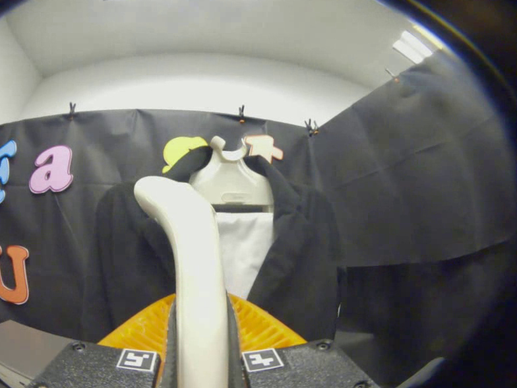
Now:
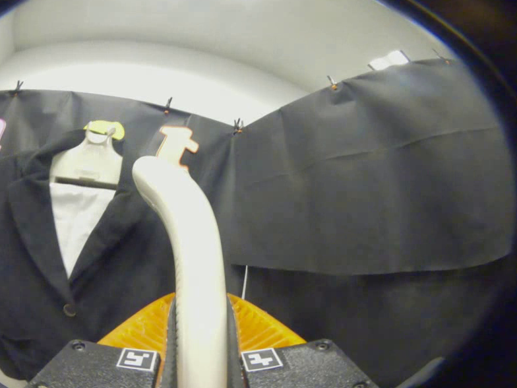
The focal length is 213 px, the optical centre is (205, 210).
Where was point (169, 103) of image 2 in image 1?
[241, 111]
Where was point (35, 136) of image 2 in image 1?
[112, 160]
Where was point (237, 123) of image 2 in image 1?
[309, 123]
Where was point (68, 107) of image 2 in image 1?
[140, 125]
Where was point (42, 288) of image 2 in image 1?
hidden
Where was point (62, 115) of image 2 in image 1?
[136, 134]
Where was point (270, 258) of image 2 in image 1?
[371, 256]
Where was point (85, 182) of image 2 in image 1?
[234, 207]
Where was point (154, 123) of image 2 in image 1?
[235, 134]
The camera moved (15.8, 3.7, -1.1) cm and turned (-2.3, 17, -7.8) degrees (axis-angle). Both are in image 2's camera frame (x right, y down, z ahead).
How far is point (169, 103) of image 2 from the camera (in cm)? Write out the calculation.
Same point in image 1: (241, 111)
Lens distortion: too large to triangulate
Depth ≈ 90.2 cm
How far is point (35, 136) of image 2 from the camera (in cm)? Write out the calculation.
Same point in image 1: (112, 160)
Lens distortion: too large to triangulate
Depth ≈ 58.2 cm
